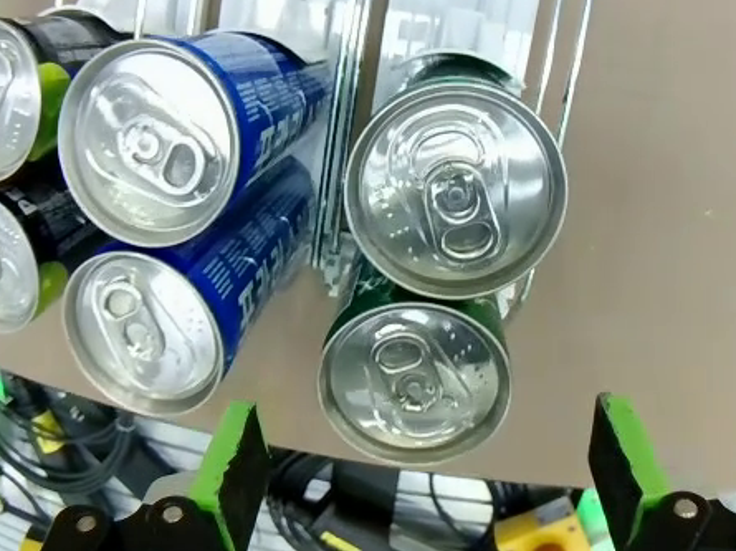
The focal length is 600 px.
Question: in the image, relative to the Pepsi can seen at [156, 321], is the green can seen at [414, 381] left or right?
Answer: right

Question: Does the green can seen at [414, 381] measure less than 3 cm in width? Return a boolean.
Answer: False

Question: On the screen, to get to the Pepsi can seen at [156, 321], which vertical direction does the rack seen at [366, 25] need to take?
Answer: down

